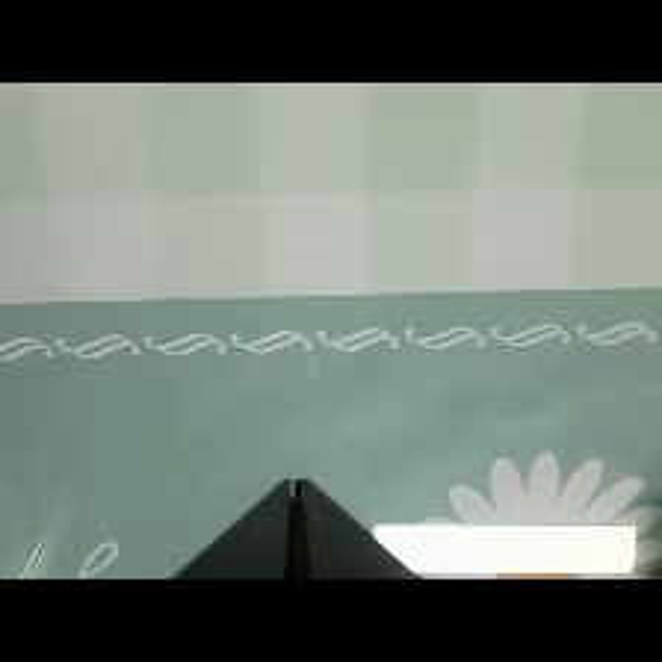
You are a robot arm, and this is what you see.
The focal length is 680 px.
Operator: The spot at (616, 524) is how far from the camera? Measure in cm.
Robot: approx. 32.0 centimetres
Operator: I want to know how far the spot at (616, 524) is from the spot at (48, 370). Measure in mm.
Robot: approx. 269 millimetres
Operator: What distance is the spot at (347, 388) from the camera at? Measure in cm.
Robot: approx. 29.5 centimetres
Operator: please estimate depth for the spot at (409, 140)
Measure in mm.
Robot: approx. 260 millimetres
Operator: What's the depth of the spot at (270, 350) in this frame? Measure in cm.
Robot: approx. 28.9 centimetres
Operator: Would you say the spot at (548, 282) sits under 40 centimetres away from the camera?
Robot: yes
